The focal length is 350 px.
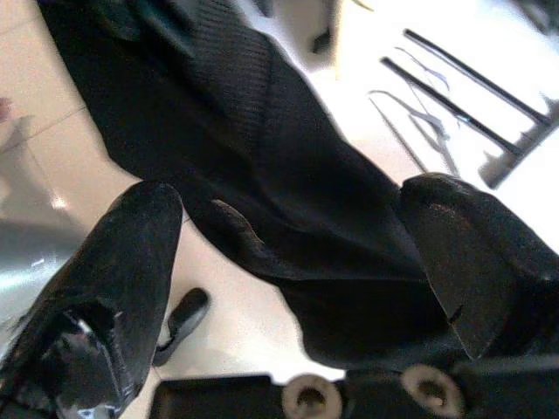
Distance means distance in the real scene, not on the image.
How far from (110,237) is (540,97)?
3.632 feet

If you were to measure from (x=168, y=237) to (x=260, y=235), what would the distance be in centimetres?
7.6

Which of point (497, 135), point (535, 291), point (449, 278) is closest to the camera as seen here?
point (535, 291)

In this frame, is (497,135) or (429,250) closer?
(429,250)

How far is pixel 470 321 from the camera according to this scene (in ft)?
0.239

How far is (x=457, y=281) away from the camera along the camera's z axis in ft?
0.252

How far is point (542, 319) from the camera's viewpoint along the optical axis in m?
0.057

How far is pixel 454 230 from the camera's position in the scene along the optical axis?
0.077 metres

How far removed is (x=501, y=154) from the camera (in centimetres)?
83.4

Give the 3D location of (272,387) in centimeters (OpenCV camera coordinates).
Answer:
(-0.1, 3.0, 5.8)

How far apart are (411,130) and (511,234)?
90.5 cm

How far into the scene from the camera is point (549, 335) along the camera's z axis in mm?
57

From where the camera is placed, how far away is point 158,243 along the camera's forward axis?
0.081 m

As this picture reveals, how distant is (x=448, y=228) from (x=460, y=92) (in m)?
0.999

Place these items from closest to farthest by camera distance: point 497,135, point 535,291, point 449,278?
point 535,291, point 449,278, point 497,135

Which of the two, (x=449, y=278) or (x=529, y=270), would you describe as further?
(x=449, y=278)

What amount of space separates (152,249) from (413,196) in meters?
0.069

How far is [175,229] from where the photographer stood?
96 millimetres

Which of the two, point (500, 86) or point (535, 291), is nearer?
point (535, 291)

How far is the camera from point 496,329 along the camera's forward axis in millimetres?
65

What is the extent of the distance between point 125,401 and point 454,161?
0.907 m

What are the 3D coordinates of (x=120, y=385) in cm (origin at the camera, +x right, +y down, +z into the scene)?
(-3.0, 3.4, 6.5)

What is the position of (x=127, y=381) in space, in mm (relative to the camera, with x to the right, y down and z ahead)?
(-29, 34, 66)
